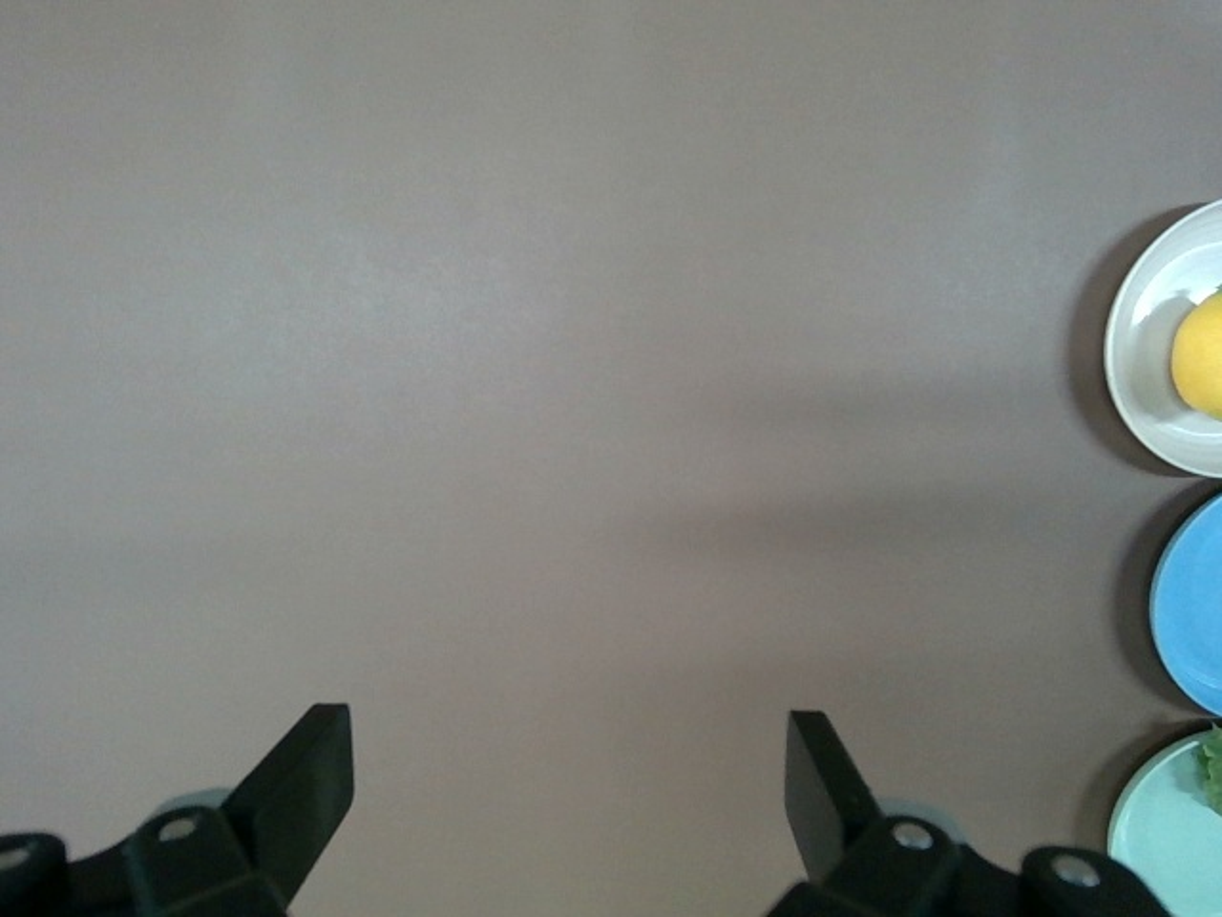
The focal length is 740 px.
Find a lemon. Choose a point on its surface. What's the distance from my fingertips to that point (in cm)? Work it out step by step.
Where the fingertips would meet: at (570, 746), depth ≈ 16.4 cm
Lemon: at (1194, 362), depth ≈ 49.6 cm
Ahead = object depth - fingertip depth = 49.6 - 16.4 = 33.2 cm
Right of the fingertips ≈ 40.1 cm
Down from the fingertips ≈ -13.3 cm
Total distance = √(ahead² + right² + down²) = √(33.2² + 40.1² + (-13.3)²) = 53.7 cm
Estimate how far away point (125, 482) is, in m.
0.557
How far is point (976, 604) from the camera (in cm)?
57.0
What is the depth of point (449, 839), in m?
0.603
